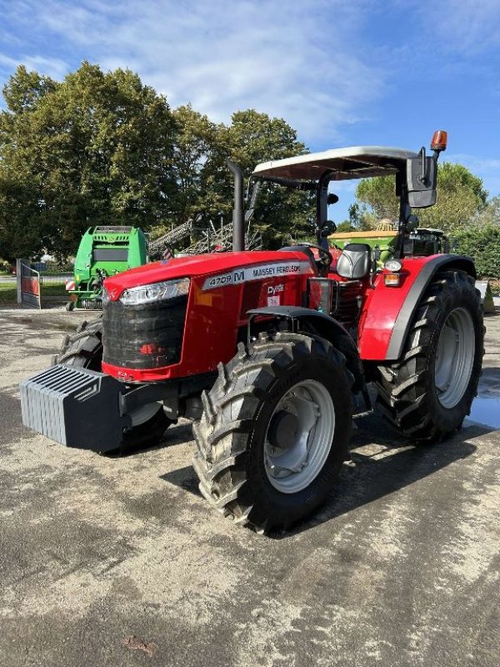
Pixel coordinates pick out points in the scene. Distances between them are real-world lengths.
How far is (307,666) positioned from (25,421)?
2.07 m

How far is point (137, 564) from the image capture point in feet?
9.01

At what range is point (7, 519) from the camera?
3.19 m

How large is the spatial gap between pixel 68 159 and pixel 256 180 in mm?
18717

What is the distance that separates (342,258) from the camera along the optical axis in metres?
4.28

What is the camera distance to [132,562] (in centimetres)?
276

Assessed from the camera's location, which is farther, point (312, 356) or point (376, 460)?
point (376, 460)

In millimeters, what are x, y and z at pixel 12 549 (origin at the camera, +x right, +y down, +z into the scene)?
(-1269, 1153, 2859)

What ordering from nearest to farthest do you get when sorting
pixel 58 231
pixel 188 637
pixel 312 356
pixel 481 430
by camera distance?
pixel 188 637 < pixel 312 356 < pixel 481 430 < pixel 58 231

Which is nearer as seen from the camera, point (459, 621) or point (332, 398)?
point (459, 621)

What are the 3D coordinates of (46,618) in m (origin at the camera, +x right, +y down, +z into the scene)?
(-0.89, 1.24, 2.33)

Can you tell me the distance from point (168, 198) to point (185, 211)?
96cm

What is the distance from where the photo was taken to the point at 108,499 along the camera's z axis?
346cm

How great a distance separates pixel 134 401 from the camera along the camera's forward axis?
311cm

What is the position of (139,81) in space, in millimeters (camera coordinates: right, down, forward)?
(-4698, -10725, 22812)

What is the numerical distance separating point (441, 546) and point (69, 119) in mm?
21860

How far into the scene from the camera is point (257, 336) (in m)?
3.43

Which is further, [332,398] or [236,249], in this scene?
[236,249]

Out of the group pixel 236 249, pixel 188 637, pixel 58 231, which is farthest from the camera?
pixel 58 231

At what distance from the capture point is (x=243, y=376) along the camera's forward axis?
2869 millimetres

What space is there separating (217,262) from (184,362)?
655mm

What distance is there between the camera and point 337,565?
2.73 m

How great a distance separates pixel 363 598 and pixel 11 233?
2021 cm
